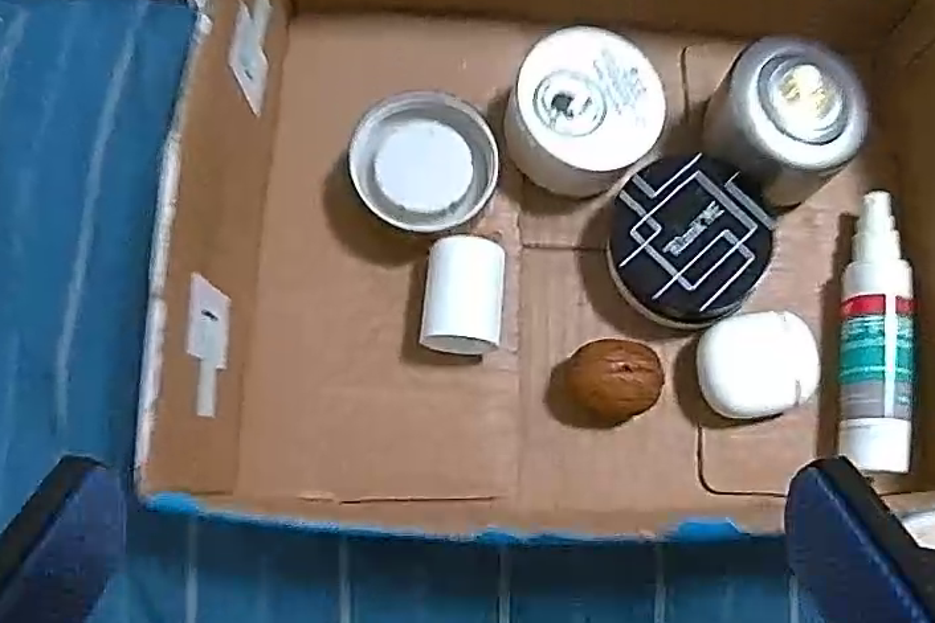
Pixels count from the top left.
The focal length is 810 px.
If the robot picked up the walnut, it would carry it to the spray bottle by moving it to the right in the frame.
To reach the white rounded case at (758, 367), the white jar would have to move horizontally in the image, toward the right.
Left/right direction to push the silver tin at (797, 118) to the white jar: left.
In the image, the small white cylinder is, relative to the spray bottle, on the left.
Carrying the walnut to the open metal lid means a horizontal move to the left in the frame.
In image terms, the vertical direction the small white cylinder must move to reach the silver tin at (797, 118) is up.
